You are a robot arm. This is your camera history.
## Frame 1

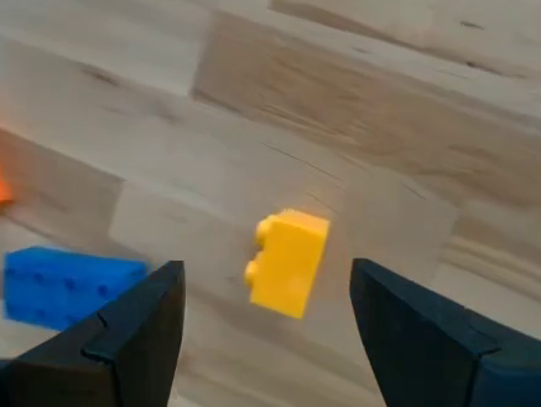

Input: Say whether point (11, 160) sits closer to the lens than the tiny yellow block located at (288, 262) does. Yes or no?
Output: no
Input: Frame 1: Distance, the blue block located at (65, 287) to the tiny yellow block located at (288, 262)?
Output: 4.0 in
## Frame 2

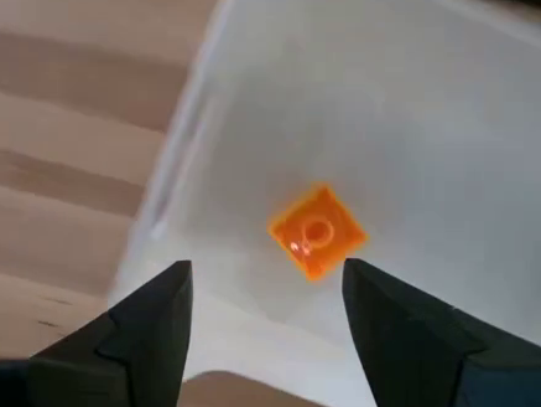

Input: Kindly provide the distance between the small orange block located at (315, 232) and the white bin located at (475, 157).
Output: 3.5 in
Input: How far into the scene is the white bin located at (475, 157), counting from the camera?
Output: 8.0 in
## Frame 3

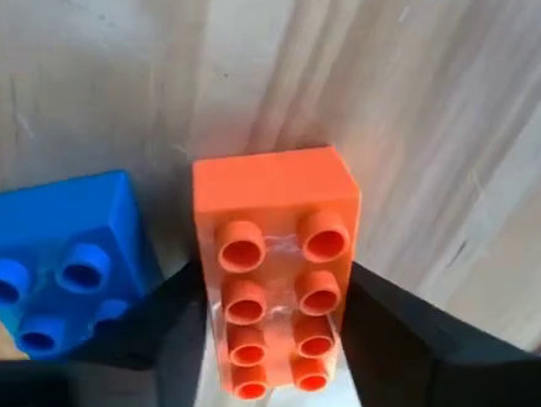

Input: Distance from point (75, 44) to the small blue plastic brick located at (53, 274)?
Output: 1.7 in
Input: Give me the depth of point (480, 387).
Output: 2.1 in
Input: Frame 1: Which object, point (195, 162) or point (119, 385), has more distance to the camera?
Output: point (195, 162)
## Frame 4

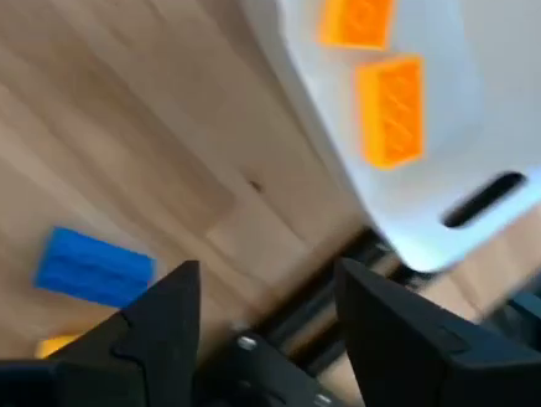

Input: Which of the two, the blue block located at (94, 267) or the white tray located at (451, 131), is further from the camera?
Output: the white tray
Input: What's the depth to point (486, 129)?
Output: 11.9 in
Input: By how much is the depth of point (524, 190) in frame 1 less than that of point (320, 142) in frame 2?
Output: 1.7 in
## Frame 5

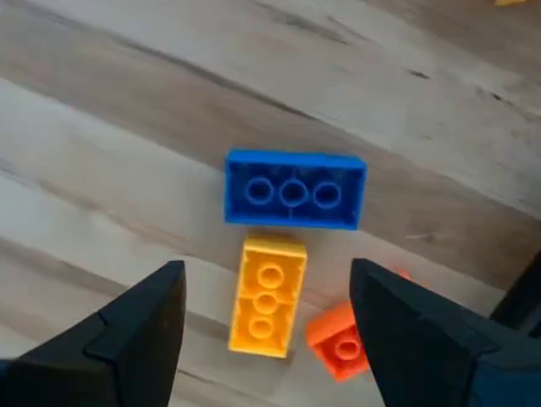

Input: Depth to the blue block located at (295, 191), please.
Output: 7.4 in
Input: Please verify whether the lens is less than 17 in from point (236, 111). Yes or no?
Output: yes
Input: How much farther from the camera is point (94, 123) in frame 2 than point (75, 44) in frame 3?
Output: 4.7 in
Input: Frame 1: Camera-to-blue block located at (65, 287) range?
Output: 6.7 in
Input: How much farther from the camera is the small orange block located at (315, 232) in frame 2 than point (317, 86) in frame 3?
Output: 3.7 in
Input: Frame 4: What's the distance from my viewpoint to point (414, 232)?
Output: 10.0 in
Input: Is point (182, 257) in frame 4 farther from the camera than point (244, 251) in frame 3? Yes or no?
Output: yes
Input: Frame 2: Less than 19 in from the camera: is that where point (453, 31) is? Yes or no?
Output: yes
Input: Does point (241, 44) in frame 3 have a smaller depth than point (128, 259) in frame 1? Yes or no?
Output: yes
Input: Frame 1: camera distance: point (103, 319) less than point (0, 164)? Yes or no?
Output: yes
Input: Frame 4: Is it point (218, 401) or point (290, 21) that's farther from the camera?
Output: point (218, 401)
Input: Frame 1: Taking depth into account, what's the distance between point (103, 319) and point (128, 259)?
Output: 4.9 in
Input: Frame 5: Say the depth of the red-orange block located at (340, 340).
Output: 8.8 in
